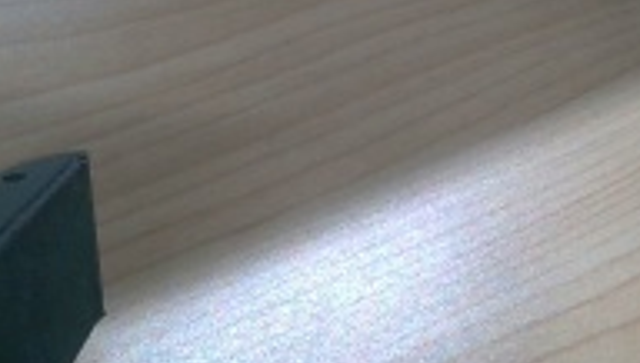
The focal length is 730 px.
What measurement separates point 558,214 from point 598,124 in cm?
3.5

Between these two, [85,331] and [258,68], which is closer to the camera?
[85,331]

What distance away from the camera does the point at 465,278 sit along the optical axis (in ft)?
0.463

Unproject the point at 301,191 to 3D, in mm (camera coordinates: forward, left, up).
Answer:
(145, 4, -2)

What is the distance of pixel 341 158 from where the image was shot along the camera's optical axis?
15.2 cm

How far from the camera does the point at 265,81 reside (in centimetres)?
16.1

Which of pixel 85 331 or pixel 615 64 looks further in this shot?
pixel 615 64

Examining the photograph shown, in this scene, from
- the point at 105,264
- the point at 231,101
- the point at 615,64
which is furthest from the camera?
the point at 615,64

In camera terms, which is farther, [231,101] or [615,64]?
[615,64]

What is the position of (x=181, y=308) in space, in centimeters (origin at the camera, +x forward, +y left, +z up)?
(12.4, 2.3, -2.1)

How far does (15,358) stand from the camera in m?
0.075

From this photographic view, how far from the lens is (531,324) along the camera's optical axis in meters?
0.138

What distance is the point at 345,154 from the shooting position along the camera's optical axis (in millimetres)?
153

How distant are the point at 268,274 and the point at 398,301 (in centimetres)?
2.4

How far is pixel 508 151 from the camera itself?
0.165m

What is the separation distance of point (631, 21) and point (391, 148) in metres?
0.102

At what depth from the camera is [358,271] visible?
0.136 m

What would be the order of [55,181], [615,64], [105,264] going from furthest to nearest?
[615,64]
[105,264]
[55,181]

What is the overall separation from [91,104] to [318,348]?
6.6 cm

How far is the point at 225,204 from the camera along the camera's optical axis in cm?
13.8

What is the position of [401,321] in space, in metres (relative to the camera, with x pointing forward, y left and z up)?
(0.132, -0.015, -0.025)

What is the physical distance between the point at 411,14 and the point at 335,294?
0.287 feet

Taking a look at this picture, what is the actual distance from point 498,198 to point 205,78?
68mm
